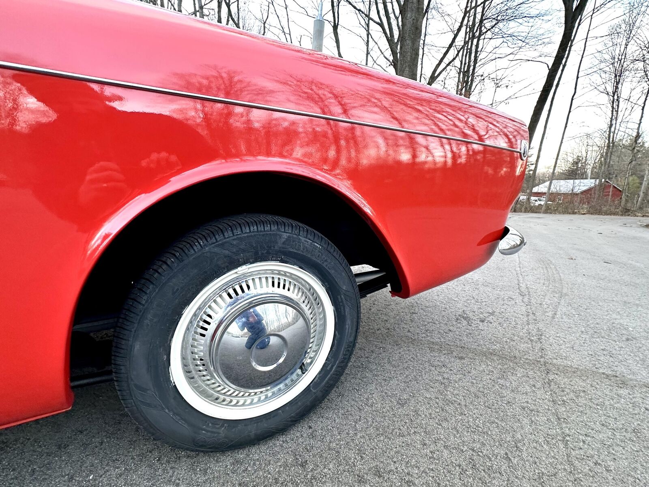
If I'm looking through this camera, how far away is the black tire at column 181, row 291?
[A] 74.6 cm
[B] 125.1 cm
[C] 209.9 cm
A
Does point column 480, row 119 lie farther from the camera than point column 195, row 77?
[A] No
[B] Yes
B
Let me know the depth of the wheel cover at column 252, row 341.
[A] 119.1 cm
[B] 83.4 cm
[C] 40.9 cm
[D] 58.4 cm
B
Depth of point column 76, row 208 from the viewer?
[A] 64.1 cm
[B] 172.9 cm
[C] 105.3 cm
A
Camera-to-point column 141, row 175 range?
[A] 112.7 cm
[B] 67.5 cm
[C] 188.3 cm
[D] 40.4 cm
B
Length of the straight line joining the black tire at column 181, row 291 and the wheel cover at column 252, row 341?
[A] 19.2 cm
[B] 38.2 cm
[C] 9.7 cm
A
